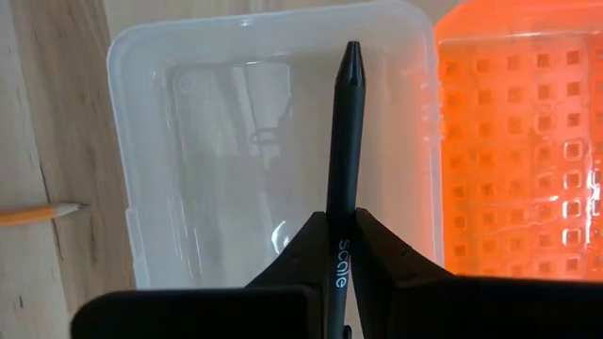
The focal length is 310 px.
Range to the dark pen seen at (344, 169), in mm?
94 mm
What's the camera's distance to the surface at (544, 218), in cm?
17.5 cm
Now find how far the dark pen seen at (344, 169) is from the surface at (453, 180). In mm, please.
102 mm
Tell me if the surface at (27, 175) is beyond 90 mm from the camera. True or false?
true
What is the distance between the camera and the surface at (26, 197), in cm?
15.5 cm
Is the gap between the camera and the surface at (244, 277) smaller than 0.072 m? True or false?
false
